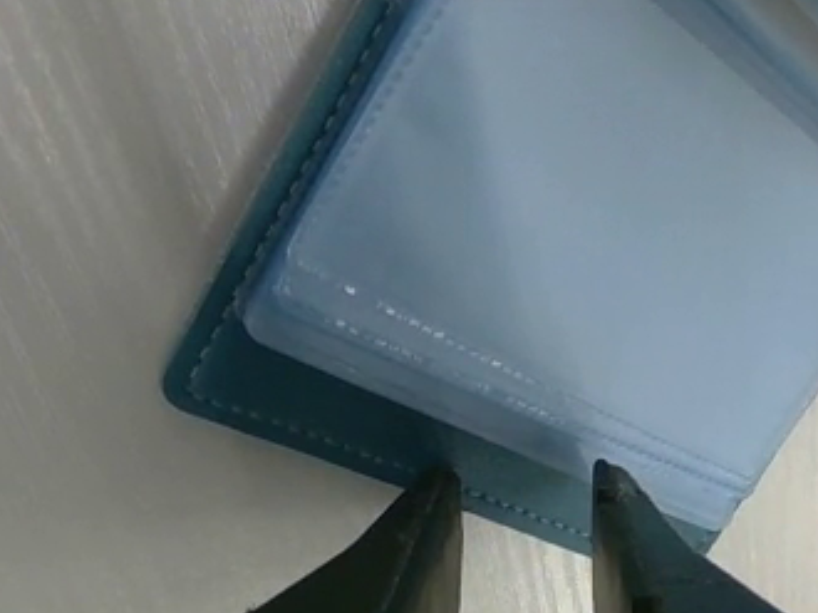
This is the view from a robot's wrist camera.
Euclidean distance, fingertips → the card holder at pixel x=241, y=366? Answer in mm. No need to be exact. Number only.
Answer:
47
